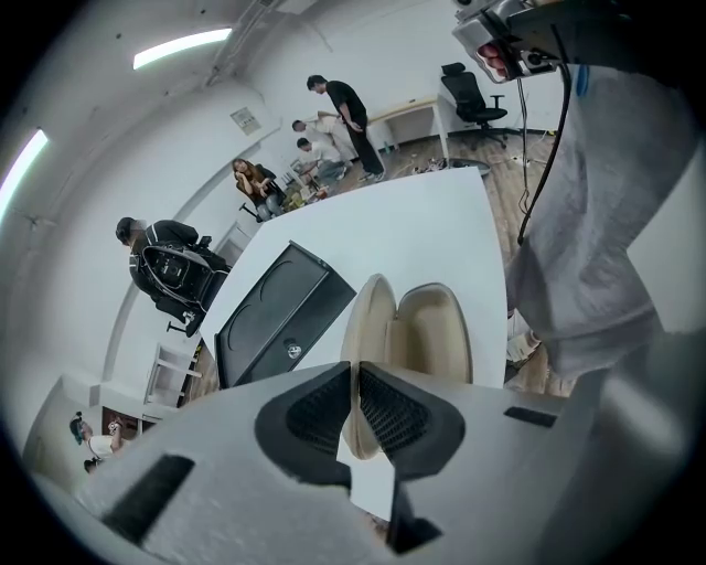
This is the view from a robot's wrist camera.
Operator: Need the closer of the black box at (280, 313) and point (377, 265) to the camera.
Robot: black box at (280, 313)
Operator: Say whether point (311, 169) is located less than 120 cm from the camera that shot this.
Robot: No
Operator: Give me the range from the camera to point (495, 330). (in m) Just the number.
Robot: 0.131
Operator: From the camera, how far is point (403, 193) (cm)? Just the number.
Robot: 32.0
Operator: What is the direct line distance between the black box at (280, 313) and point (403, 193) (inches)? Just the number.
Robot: 12.6
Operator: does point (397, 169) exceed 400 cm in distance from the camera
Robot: No
